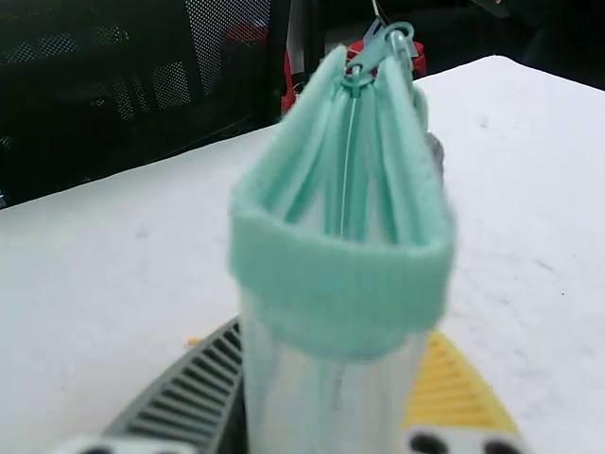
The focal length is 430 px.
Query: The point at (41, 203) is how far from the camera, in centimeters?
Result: 50.9cm
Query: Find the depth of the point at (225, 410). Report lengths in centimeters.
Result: 12.1cm
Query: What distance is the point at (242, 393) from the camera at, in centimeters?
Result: 12.9cm
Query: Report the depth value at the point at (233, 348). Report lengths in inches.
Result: 5.8in
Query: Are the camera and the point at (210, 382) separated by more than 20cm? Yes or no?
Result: no
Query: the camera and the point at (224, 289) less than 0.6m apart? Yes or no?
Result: yes
